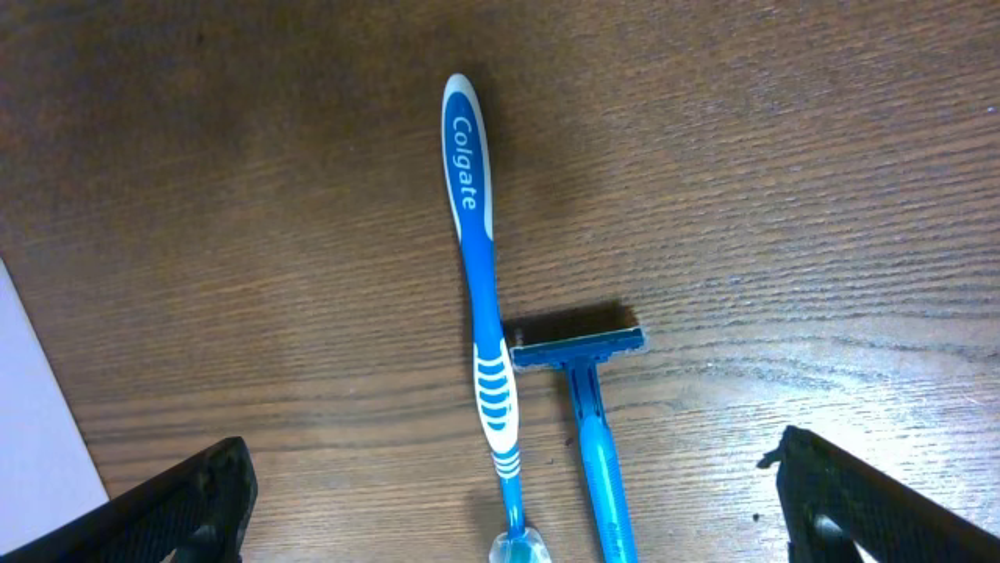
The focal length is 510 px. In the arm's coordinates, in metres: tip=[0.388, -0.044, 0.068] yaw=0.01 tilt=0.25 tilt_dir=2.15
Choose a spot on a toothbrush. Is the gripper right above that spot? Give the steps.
Toothbrush: pixel (474, 213)
Going straight down, the gripper lands at: (525, 346)
Error right in the picture ≈ -0.016 m
Error up in the picture ≈ 0.042 m
Picture right, in the arm's axes = (cos(yaw), sin(yaw)) = (cos(0.01), sin(0.01)) = (1.000, 0.010)
Picture up, in the arm's axes = (-sin(yaw), cos(yaw)) = (-0.010, 1.000)
Move = error right × picture right + error up × picture up = -0.016 × (1.000, 0.010) + 0.042 × (-0.010, 1.000) = (-0.016, 0.042) m
New position = tip + move = (0.388, -0.044) + (-0.016, 0.042) = (0.372, -0.002) m
Length of the move = √((-0.016)² + 0.042²) = 0.045 m
Lined up (within 0.02 m)? 0.045 ≥ 0.02, so no
